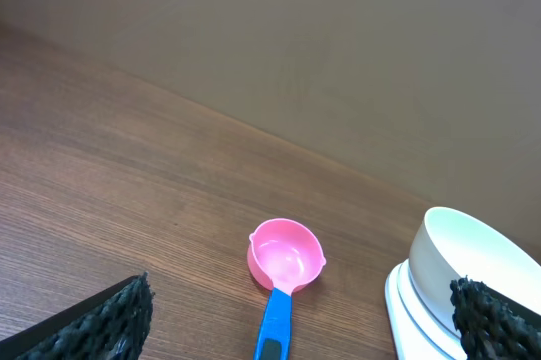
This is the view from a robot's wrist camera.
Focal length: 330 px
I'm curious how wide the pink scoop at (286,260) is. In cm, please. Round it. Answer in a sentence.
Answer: The estimated width of the pink scoop at (286,260) is 7 cm.
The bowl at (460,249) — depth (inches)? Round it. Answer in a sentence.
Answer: The bowl at (460,249) lies at roughly 16 in from the camera.
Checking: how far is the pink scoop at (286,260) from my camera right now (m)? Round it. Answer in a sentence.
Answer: Along the camera's viewing axis, the pink scoop at (286,260) is 0.34 m out.
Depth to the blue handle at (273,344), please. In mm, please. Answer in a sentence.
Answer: The depth of the blue handle at (273,344) is 250 mm.
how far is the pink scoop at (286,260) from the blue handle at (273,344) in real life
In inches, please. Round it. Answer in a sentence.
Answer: Going straight from the blue handle at (273,344) to the pink scoop at (286,260) covers 4 in.
